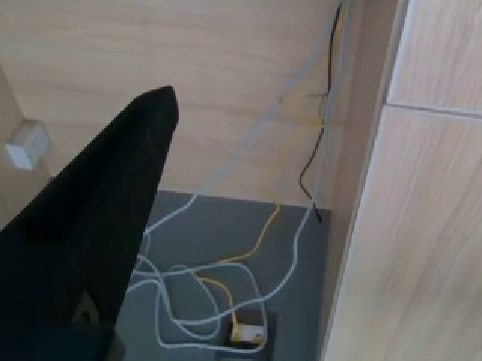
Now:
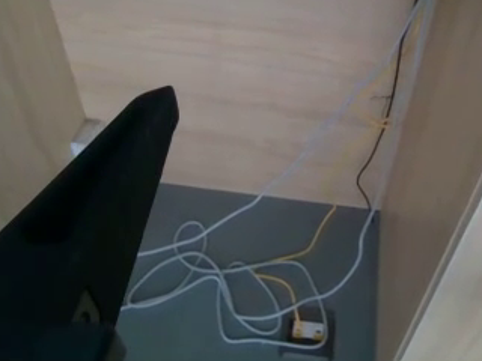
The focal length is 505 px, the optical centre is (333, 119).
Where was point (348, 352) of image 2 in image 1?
[288, 356]
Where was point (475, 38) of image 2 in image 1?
[371, 34]
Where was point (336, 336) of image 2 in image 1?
[276, 339]
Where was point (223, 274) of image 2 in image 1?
[163, 277]
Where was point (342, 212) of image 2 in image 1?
[287, 212]
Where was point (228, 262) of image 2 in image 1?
[169, 265]
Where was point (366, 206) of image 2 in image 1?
[316, 206]
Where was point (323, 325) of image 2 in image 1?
[263, 328]
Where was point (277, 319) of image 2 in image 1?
[216, 323]
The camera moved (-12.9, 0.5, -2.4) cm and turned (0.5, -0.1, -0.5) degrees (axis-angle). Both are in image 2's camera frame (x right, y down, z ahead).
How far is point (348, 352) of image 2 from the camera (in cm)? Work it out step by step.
Same point in image 1: (288, 356)
Lens distortion: small
With the camera's turn undone = (288, 356) rotated by (-0.5, 0.1, 0.5) degrees = (287, 361)
Shift in x = 287 - 348 = -61 px
Pixels from centre = 287 - 333 = -46 px
Depth = (focal length · move right - pixels from centre · move ahead) / shift = (505 · (-12.9) - (-46) · (-2.4)) / (-61) = (-6514.5 - 110.4) / (-61) = -6624.9 / (-61) = 108.6 cm
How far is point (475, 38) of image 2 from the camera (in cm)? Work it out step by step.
Same point in image 1: (371, 34)
Lens distortion: small
With the camera's turn undone = (371, 34) rotated by (-0.5, 0.1, 0.5) degrees = (373, 39)
Shift in x = 373 - 475 = -102 px
Pixels from centre = 373 - 333 = 40 px
Depth = (focal length · move right - pixels from centre · move ahead) / shift = (505 · (-12.9) - 40 · (-2.4)) / (-102) = (-6514.5 - (-96)) / (-102) = -6418.5 / (-102) = 62.9 cm
